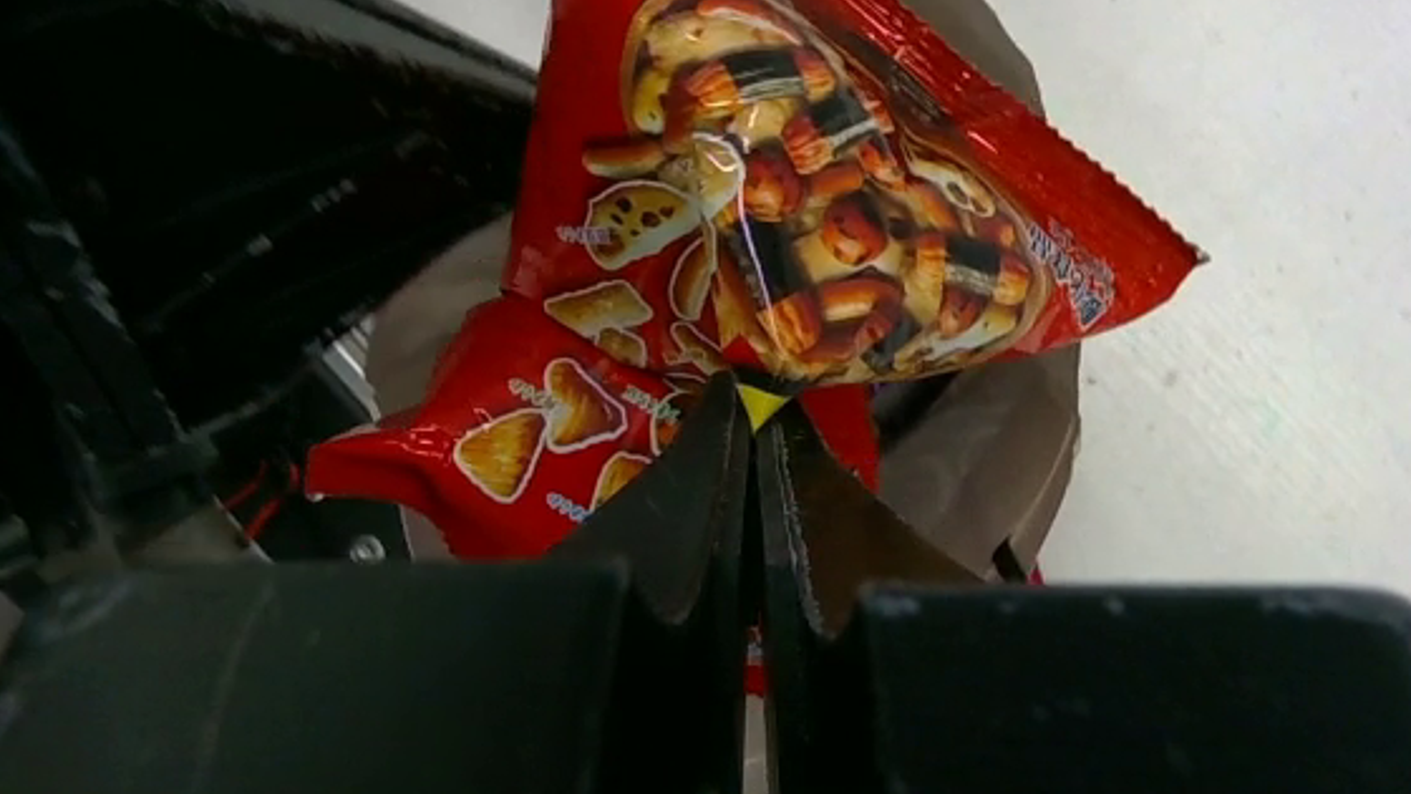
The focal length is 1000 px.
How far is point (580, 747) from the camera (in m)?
0.032
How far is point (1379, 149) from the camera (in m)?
0.363
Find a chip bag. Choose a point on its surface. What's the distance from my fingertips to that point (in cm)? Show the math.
Where the fingertips would meet: at (754, 397), depth ≈ 14.9 cm
Chip bag: at (779, 192), depth ≈ 12.1 cm
Forward = object depth - fingertip depth = 12.1 - 14.9 = -2.8 cm
Right of the fingertips ≈ 0.3 cm
Down from the fingertips ≈ -2.8 cm
Distance = √(forward² + right² + down²) = √((-2.8)² + 0.3² + (-2.8)²) = 4.0 cm
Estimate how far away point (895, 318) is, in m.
0.127
